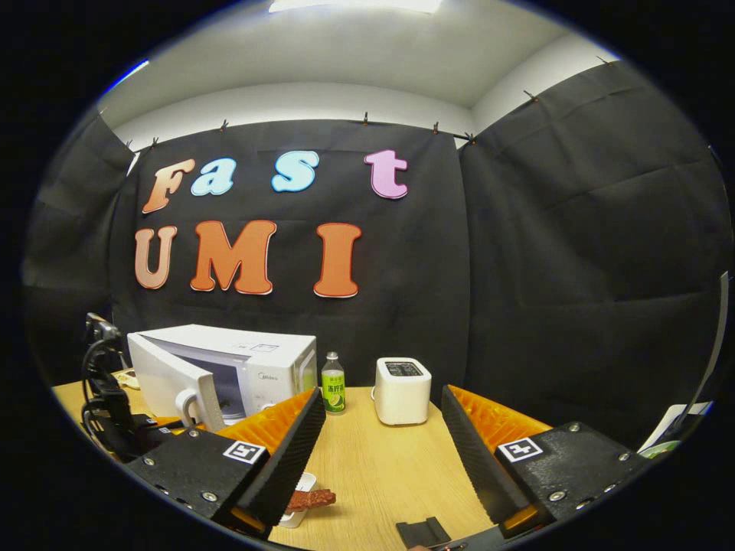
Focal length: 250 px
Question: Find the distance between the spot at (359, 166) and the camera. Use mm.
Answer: approximately 950mm

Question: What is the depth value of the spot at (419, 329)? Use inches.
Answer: approximately 35.9in

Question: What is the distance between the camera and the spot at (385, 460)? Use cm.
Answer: approximately 36.5cm

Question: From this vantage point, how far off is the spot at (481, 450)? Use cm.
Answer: approximately 6.7cm

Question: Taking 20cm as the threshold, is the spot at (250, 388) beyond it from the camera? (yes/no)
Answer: yes

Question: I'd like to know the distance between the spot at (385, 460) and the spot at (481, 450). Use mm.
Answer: approximately 461mm

